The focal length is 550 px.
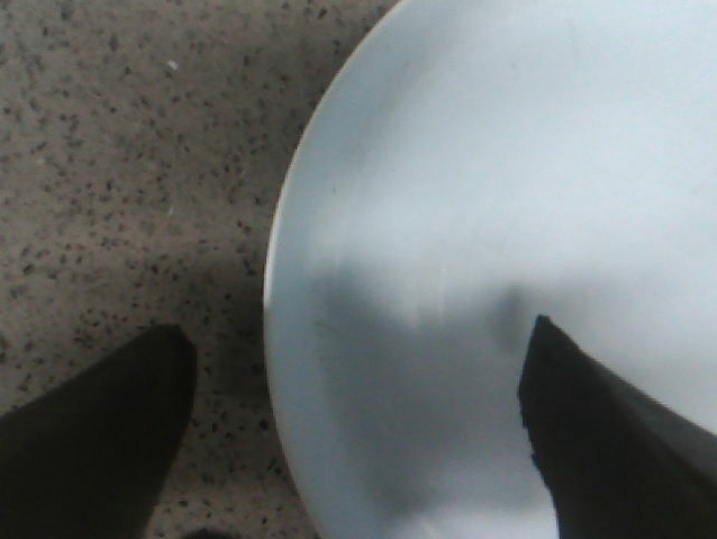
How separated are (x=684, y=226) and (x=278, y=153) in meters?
0.105

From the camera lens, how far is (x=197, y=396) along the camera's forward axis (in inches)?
5.31

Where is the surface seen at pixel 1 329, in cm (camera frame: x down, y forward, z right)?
(1.4, 13.4, -8.5)

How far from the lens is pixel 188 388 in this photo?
0.114 metres

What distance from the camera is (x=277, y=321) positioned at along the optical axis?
12.4cm

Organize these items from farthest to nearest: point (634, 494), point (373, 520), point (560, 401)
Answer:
1. point (373, 520)
2. point (560, 401)
3. point (634, 494)

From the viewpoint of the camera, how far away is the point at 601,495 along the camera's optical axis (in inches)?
3.42

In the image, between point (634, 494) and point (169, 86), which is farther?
point (169, 86)

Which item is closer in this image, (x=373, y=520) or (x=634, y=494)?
(x=634, y=494)

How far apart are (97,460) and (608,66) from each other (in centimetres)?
14.0

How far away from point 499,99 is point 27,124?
116 mm

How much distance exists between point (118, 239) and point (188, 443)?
52 millimetres

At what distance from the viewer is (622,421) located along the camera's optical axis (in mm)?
82

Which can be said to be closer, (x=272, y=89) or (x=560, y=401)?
(x=560, y=401)

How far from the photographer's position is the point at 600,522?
0.288 ft

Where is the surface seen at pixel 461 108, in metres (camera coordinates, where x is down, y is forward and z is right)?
(-0.040, 0.135, 0.025)

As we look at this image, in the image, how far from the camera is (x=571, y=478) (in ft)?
0.317

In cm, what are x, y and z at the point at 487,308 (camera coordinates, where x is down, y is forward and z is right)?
(1.0, 13.9, 3.2)

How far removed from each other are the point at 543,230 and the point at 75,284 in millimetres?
116

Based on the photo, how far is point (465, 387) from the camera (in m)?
0.139

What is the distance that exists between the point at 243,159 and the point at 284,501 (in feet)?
0.276

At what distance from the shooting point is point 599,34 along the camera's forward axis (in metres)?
0.136

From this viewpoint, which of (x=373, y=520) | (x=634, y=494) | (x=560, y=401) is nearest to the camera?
(x=634, y=494)
